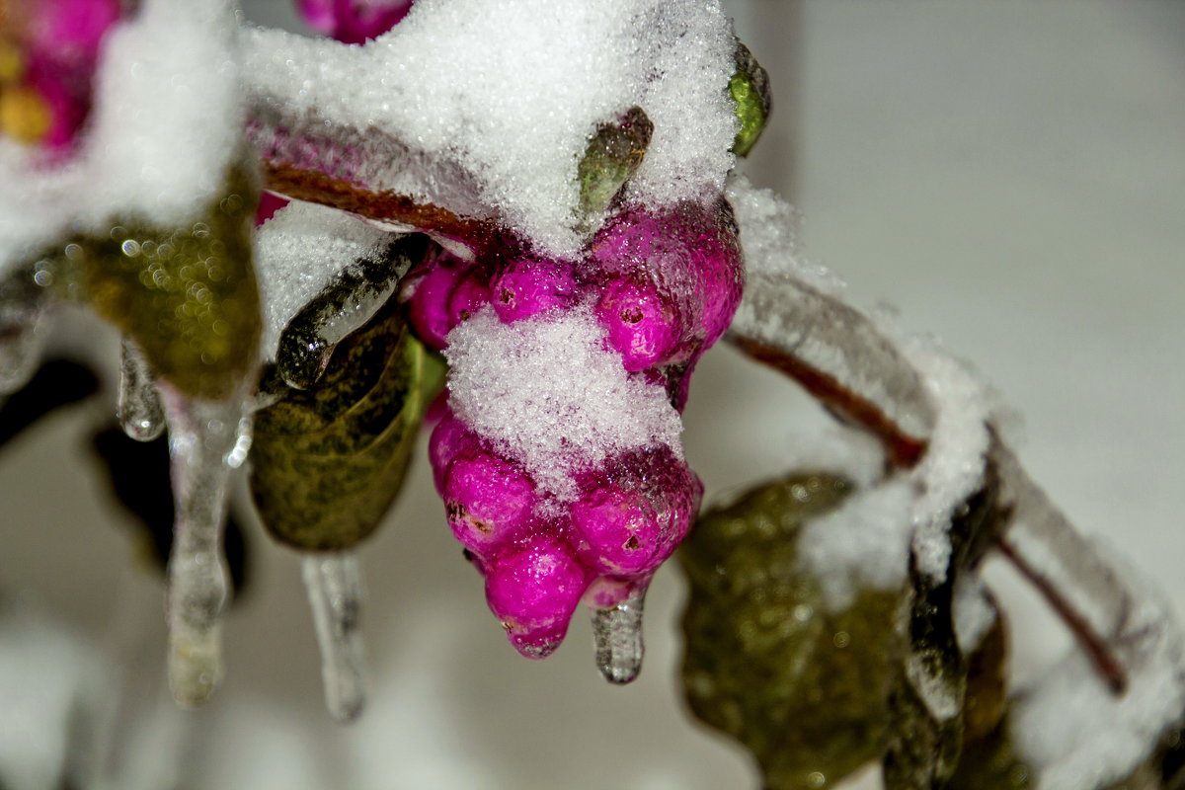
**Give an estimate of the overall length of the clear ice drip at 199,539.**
About 2.2 centimetres.

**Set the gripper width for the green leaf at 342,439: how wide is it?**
About 1.3 centimetres.

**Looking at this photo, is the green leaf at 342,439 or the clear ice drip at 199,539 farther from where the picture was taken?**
The green leaf.

